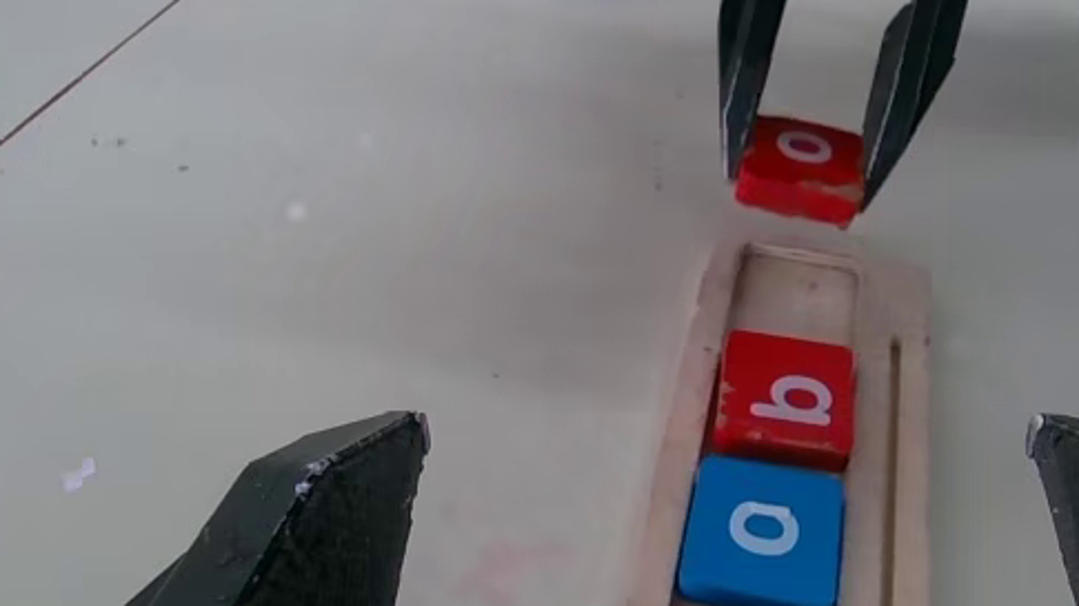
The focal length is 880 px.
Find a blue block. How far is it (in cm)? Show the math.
Location: (762, 553)
Opposite edges: (687, 527), (841, 553)
Span in the image = √((841 − 687)² + (553 − 527)²) = 156 px
True span ≈ 3.1 cm
Depth = focal length × true span ÷ span in the image = 880 × 3.1 ÷ 156 = 17.5 cm
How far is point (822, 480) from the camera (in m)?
0.188
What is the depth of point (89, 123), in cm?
27.1
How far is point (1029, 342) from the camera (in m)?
0.231
